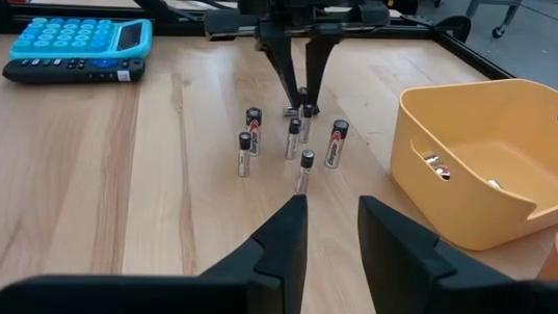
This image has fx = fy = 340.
### The silver battery located at x=308, y=154, the yellow bin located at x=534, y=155: which is nearer to the fingertips?
The silver battery.

